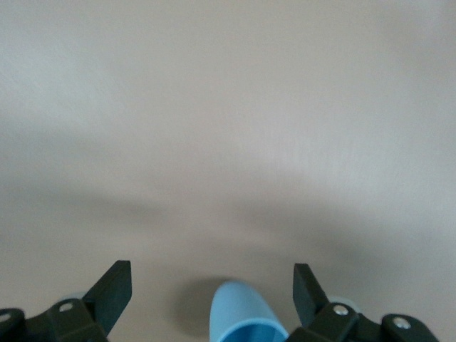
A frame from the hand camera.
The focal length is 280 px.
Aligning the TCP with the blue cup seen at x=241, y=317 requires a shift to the right.
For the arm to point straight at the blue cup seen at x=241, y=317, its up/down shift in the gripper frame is 8 centimetres down.
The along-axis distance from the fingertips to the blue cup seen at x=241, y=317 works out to 9 centimetres.
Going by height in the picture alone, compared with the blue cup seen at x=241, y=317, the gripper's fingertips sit higher.
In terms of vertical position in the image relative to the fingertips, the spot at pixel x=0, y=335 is further down.
